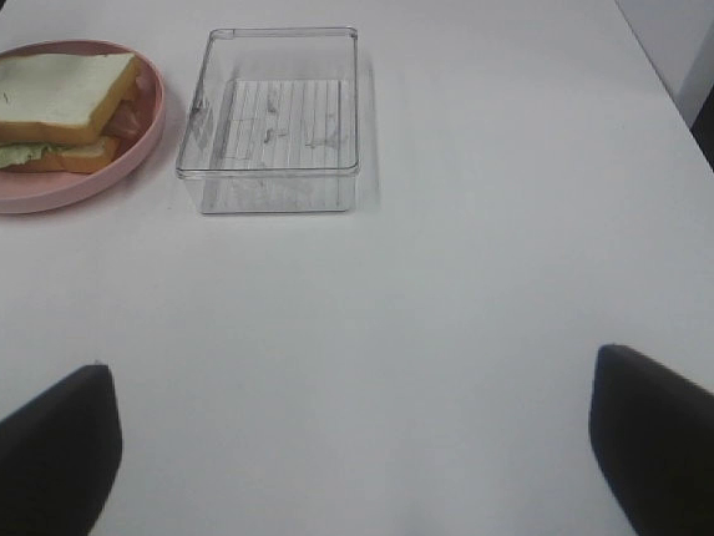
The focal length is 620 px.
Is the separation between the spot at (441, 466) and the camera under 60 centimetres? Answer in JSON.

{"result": true}

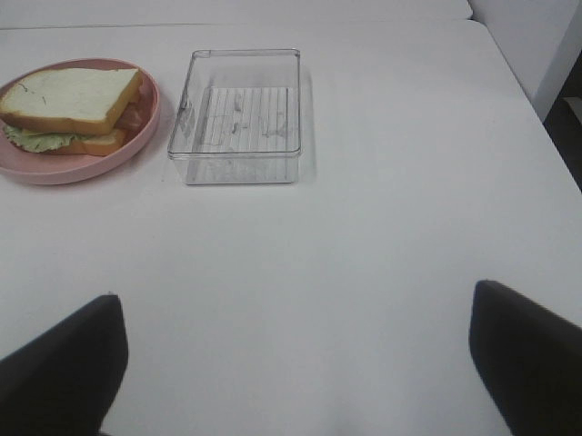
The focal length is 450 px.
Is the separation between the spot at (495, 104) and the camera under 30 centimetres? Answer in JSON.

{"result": false}

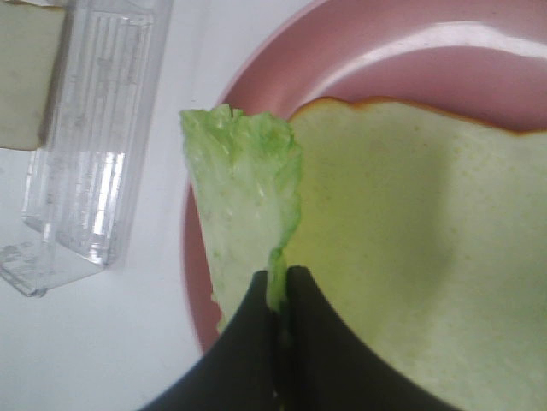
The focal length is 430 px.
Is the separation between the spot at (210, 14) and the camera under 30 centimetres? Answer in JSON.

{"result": true}

